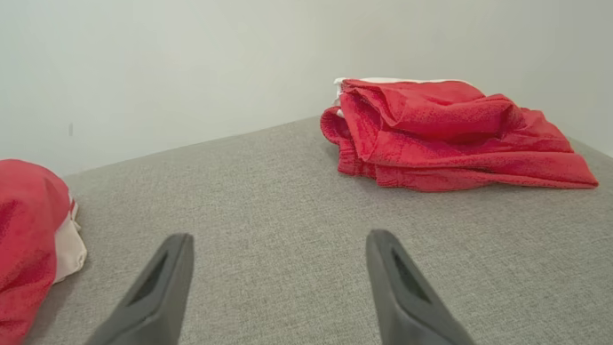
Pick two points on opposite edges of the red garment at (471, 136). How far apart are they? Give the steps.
Actual size ≈ 17.6 cm
Endpoints: (323, 134), (565, 138)
Size in pixels = √((565 − 323)² + (138 − 134)²) = 242 px
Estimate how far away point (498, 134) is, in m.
0.297
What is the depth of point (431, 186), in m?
0.296
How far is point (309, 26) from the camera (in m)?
0.565
